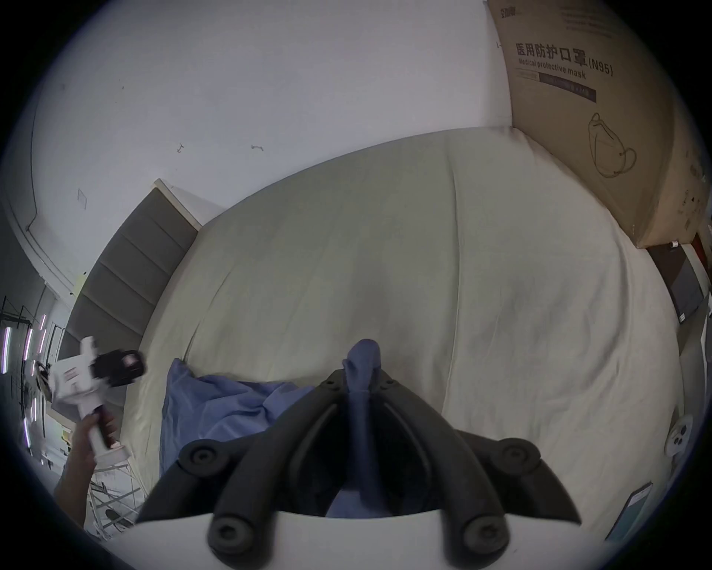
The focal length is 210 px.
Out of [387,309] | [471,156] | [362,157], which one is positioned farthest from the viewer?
[362,157]

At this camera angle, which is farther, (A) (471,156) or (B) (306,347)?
(A) (471,156)

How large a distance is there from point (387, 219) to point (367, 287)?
0.14 metres

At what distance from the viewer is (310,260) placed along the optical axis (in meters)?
0.36

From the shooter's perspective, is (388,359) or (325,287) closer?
(388,359)

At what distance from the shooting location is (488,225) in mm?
266

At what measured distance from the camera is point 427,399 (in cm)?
17.9

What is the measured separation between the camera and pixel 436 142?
0.48 metres

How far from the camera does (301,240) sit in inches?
15.91

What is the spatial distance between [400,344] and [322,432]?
0.556 ft

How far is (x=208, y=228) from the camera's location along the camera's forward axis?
807mm

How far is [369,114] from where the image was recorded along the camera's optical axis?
20.99 inches

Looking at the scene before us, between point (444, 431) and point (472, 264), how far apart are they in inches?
9.20

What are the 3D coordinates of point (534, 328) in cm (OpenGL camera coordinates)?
(19.3, -4.7, -17.1)

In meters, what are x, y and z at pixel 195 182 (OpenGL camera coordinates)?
(-0.751, 0.483, -0.720)

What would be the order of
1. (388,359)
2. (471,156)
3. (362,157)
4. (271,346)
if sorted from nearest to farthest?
(388,359) → (271,346) → (471,156) → (362,157)

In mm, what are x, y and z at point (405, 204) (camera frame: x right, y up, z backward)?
(90, 146, -356)

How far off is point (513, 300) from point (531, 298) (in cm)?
2.5

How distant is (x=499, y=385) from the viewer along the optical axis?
0.521 feet

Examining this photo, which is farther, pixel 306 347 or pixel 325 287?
pixel 325 287

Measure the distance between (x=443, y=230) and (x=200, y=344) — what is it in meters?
0.50

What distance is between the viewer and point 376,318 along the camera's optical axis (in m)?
0.25

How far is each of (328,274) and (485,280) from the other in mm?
223
